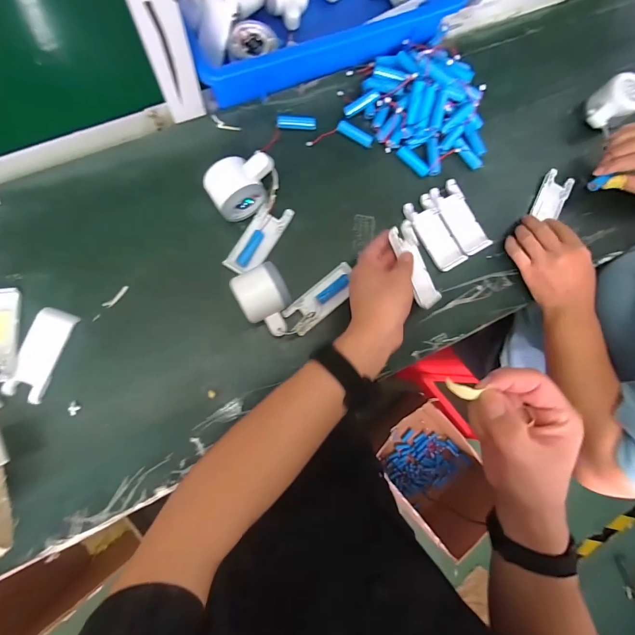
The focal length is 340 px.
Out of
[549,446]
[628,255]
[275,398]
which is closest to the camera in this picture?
[549,446]

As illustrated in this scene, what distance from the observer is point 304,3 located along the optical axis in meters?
0.465

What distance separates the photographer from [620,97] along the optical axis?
1.640ft

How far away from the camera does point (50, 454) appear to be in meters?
0.397

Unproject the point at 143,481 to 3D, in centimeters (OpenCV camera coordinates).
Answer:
(-20.0, 18.9, 39.7)

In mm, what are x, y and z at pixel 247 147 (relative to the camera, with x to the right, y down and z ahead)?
(-93, -226, 458)

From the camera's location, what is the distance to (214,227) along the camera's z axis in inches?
17.35

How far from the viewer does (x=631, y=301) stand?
439mm

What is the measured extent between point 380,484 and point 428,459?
756 mm

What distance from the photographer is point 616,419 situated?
38.3 centimetres

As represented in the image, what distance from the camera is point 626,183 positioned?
1.636 ft

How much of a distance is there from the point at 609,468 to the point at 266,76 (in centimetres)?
61.5

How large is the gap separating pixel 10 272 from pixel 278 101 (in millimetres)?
392

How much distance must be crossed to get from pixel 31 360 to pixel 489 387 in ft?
1.552

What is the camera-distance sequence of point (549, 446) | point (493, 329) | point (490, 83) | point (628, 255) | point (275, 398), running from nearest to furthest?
point (549, 446) → point (275, 398) → point (628, 255) → point (490, 83) → point (493, 329)

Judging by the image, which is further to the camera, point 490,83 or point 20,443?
point 490,83

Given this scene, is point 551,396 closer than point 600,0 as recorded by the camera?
Yes

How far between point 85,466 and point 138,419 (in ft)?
0.253

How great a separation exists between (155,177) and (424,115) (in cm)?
35.4

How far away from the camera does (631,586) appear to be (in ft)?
4.284

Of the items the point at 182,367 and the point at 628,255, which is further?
the point at 628,255

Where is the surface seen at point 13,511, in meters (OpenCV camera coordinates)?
(-0.328, 0.210, 0.372)

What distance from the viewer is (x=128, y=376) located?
0.410 m
